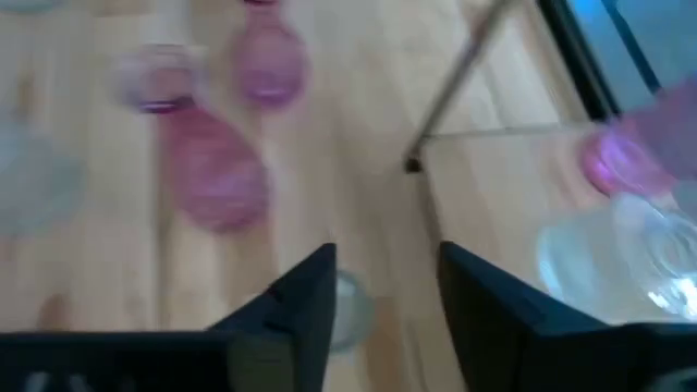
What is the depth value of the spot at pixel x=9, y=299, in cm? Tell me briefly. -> The z-distance from the camera to the spot at pixel x=9, y=299 is 23.6 cm.
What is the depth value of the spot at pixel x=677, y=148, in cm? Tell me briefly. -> The z-distance from the camera to the spot at pixel x=677, y=148 is 21.7 cm.
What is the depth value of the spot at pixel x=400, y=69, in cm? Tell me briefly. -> The z-distance from the camera to the spot at pixel x=400, y=69 is 34.4 cm.
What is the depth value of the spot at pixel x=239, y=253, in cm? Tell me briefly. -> The z-distance from the camera to the spot at pixel x=239, y=253 is 26.7 cm.
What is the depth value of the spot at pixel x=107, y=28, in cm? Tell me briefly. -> The z-distance from the camera to the spot at pixel x=107, y=28 is 31.6 cm.
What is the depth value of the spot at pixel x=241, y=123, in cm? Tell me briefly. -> The z-distance from the camera to the spot at pixel x=241, y=123 is 30.2 cm.
